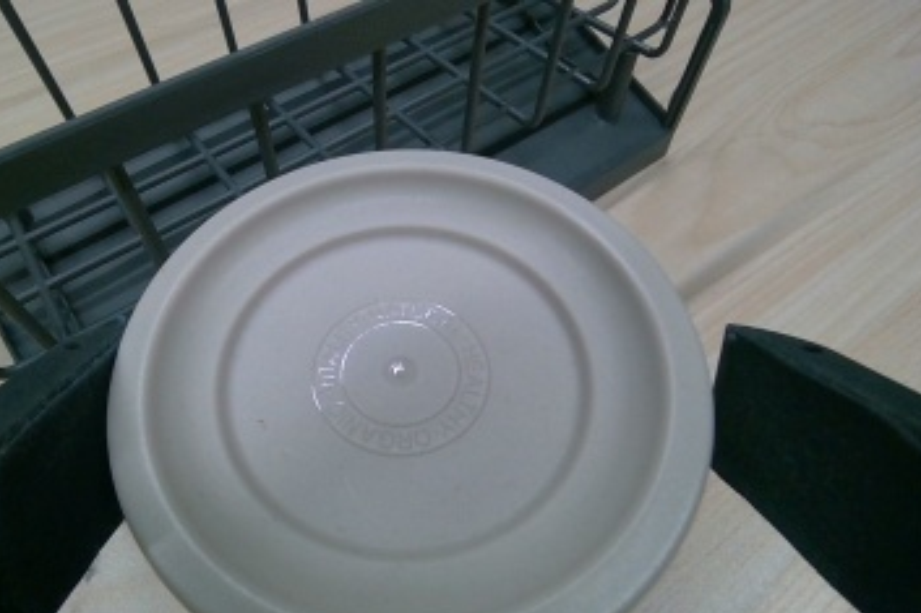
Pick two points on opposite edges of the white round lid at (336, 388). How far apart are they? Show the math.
True size: about 7.3 cm
Opposite edges: (113, 390), (707, 385)
Size in pixels = sqrt((707 - 113)^2 + (390 - 385)^2) = 594 px
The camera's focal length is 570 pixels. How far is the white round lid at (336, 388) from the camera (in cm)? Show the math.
Distance from the camera = focal length * true size / size in pixels = 570 * 7.3 / 594 = 7.0 cm
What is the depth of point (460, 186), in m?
0.083
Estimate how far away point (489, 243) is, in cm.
8.1
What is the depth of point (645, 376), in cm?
7.1
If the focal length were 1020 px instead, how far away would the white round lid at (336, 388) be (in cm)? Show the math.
Distance from the camera = focal length * true size / size in pixels = 1020 * 7.3 / 594 = 12.5 cm
